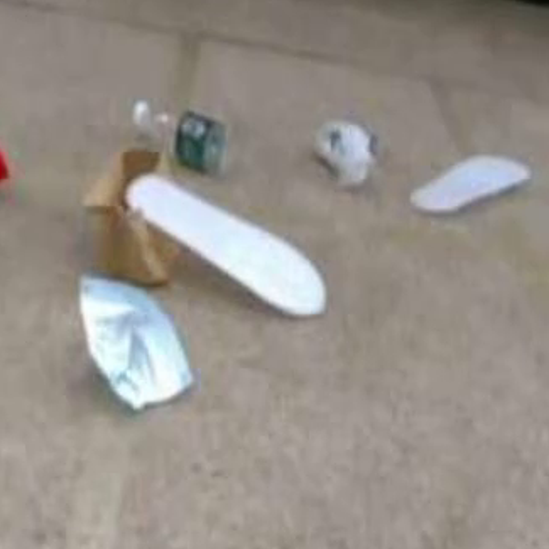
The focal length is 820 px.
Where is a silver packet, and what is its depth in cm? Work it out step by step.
Location: (135, 342)
Endpoints: (89, 354), (171, 318)
Span in the image = sqrt((171 - 89)^2 + (354 - 318)^2) = 90 px
Actual span: about 9.7 cm
Depth = focal length * actual span / span in the image = 820 * 9.7 / 90 = 88.4 cm
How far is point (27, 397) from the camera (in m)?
0.84
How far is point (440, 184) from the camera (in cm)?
135.5
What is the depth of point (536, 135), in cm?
161.8
